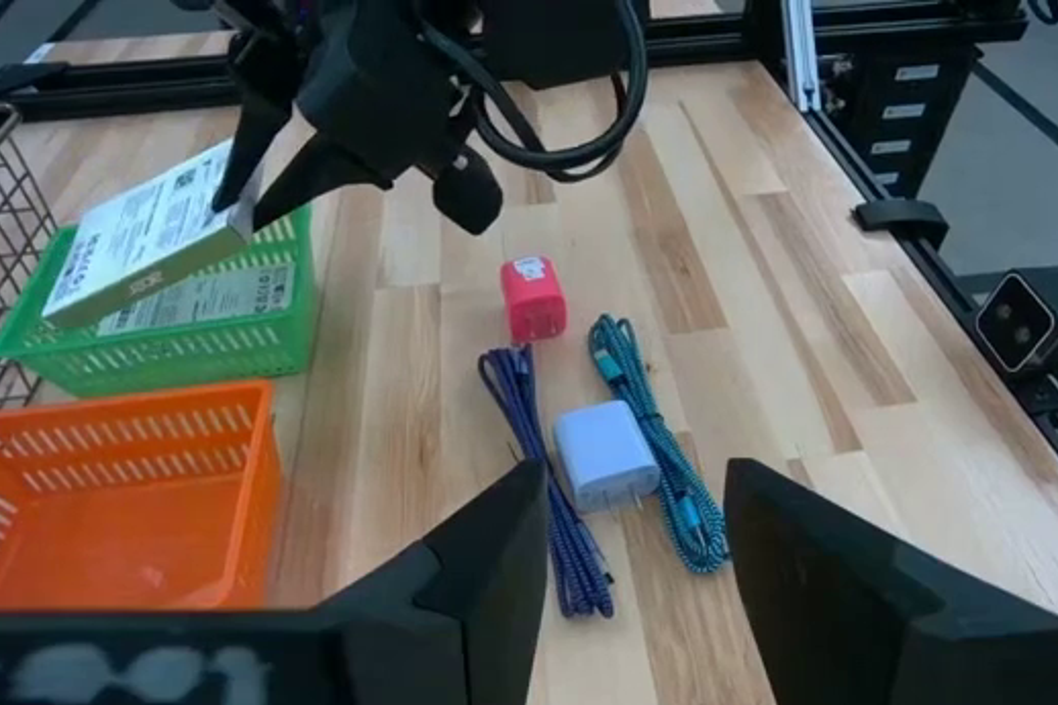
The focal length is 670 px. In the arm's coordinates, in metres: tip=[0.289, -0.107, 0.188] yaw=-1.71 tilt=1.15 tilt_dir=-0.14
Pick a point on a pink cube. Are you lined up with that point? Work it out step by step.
Pink cube: pixel (534, 299)
Spot straight below the gripper: below the picture
Gap right in the picture ≈ -0.037 m
Gap up in the picture ≈ 0.242 m
Picture right, in the arm's axes = (cos(yaw), sin(yaw)) = (cos(-1.71), sin(-1.71)) = (-0.139, -0.990)
Picture up, in the arm's axes = (-sin(yaw), cos(yaw)) = (0.990, -0.139)
Move = gap right · picture right + gap up · picture up = -0.037 · (-0.139, -0.990) + 0.242 · (0.990, -0.139) = (0.245, 0.003) m
Goal = tip + move = (0.289, -0.107) + (0.245, 0.003) = (0.534, -0.104) m
Length of the move = √(0.245² + 0.003²) = 0.245 m
Lined up (within 0.02 m)? 0.245 ≥ 0.02, so no
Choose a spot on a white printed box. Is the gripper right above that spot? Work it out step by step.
White printed box: pixel (131, 227)
Spot straight below the gripper: below the picture
Gap right in the picture ≈ -0.237 m
Gap up in the picture ≈ 0.224 m
Picture right, in the arm's axes = (cos(yaw), sin(yaw)) = (cos(-1.71), sin(-1.71)) = (-0.139, -0.990)
Picture up, in the arm's axes = (-sin(yaw), cos(yaw)) = (0.990, -0.139)
Move = gap right · picture right + gap up · picture up = -0.237 · (-0.139, -0.990) + 0.224 · (0.990, -0.139) = (0.255, 0.203) m
Goal = tip + move = (0.289, -0.107) + (0.255, 0.203) = (0.544, 0.096) m
Length of the move = √(0.255² + 0.203²) = 0.326 m
Lined up (within 0.02 m)? 0.326 ≥ 0.02, so no
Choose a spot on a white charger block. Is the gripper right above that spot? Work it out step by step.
White charger block: pixel (603, 454)
Spot straight below the gripper: below the picture
Gap right in the picture ≈ 0.001 m
Gap up in the picture ≈ 0.137 m
Picture right, in the arm's axes = (cos(yaw), sin(yaw)) = (cos(-1.71), sin(-1.71)) = (-0.139, -0.990)
Picture up, in the arm's axes = (-sin(yaw), cos(yaw)) = (0.990, -0.139)
Move = gap right · picture right + gap up · picture up = 0.001 · (-0.139, -0.990) + 0.137 · (0.990, -0.139) = (0.135, -0.020) m
Goal = tip + move = (0.289, -0.107) + (0.135, -0.020) = (0.424, -0.127) m
Length of the move = √(0.135² + (-0.020)²) = 0.136 m
Lined up (within 0.02 m)? 0.136 ≥ 0.02, so no
